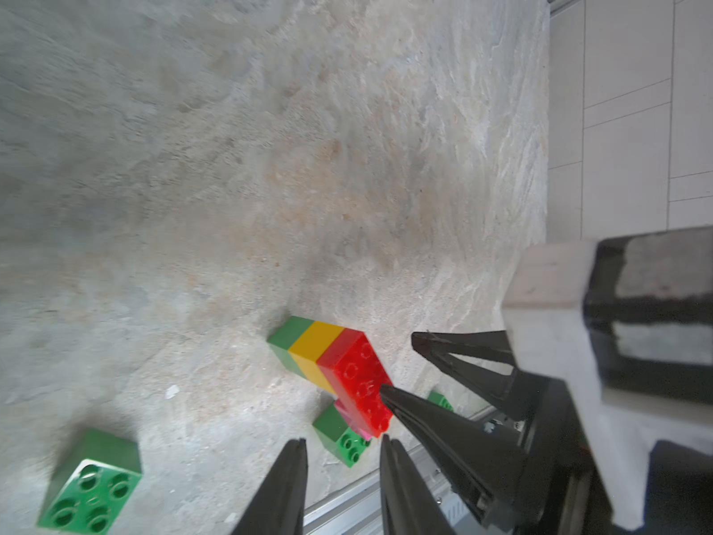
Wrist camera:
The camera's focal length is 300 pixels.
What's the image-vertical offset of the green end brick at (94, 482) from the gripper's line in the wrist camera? down 2.6 in
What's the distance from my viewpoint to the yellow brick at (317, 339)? approximately 8.5 in
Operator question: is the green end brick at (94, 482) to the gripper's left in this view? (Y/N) Y
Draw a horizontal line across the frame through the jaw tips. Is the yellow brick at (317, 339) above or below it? above
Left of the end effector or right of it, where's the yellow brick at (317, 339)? left
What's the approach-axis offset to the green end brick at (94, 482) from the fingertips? approximately 1.2 in
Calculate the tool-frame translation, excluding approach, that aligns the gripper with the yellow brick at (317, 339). left 0.8 in; down 1.7 in
